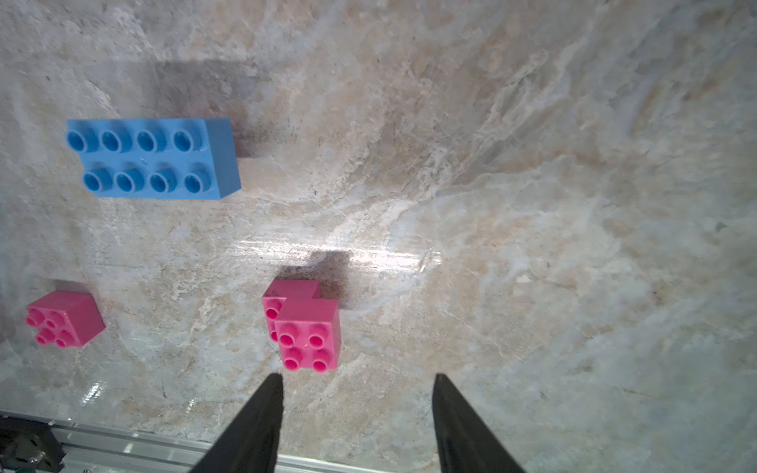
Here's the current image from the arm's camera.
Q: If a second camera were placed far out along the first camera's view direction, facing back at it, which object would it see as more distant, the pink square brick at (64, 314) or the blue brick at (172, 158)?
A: The blue brick.
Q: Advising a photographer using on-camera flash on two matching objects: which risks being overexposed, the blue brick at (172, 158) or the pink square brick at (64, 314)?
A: The blue brick.
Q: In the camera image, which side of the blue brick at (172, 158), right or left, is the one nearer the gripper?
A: Right.
